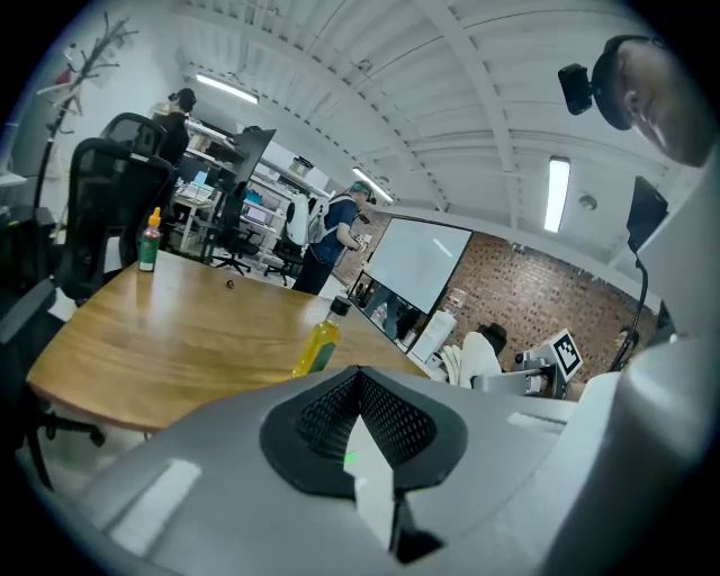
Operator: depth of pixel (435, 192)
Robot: 295.7 centimeters
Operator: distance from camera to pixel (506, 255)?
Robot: 232.0 centimeters
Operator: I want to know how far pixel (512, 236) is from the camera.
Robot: 229.2 centimeters
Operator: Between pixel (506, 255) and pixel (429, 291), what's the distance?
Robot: 208.6 centimeters
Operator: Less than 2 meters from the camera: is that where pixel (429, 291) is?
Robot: yep
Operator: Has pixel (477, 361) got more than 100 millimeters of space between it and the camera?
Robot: yep
